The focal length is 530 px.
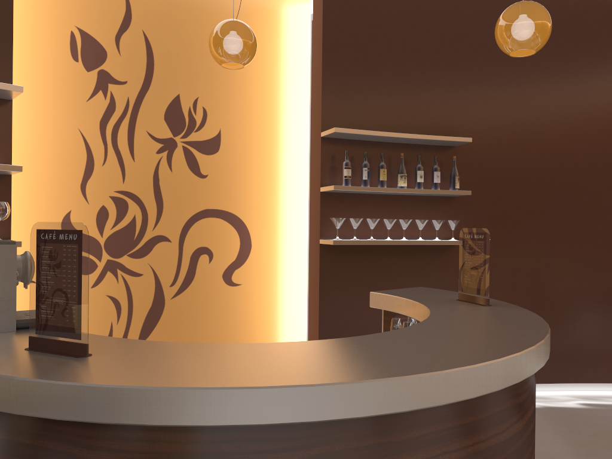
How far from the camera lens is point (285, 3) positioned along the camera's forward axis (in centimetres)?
498

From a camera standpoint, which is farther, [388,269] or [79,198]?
[388,269]

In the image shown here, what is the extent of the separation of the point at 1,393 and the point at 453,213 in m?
3.95

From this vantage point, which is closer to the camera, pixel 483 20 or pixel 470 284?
pixel 470 284

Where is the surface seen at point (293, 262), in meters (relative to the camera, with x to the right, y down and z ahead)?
(-0.12, 0.32, 5.05)

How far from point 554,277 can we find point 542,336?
314 centimetres

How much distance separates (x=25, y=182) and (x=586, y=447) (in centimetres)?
442

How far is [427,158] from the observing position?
4632 millimetres

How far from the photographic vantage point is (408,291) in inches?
135

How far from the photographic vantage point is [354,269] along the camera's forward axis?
4.42 m

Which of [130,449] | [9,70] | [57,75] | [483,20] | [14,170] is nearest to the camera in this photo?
[130,449]

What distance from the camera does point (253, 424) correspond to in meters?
1.35

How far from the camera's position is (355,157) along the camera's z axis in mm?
4418

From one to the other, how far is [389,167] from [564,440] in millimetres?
2453

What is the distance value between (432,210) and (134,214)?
2.52 meters

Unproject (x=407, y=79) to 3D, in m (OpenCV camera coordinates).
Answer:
(0.88, -1.30, 4.57)

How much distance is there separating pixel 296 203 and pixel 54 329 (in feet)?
11.5

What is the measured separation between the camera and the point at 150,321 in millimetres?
4362

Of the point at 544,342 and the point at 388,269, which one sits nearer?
the point at 544,342

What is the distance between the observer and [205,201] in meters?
4.60

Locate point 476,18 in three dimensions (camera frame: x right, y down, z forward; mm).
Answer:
(1518, -1886, 4732)

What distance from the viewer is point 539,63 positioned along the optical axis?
4832 millimetres

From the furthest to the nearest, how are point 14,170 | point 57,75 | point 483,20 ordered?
point 483,20, point 57,75, point 14,170
